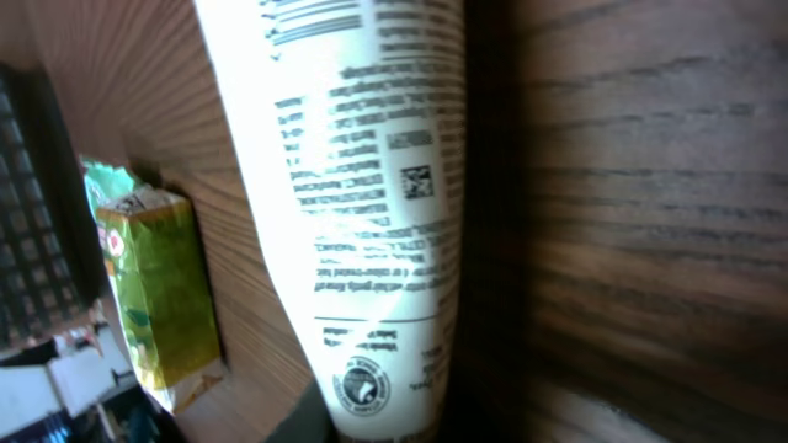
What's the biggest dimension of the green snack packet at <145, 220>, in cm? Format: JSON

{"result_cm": 13.9}

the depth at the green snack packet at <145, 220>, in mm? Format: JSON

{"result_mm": 216}

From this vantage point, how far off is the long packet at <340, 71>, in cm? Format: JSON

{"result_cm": 6.0}

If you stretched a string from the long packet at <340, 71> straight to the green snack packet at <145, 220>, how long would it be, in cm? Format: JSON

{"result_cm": 20.2}

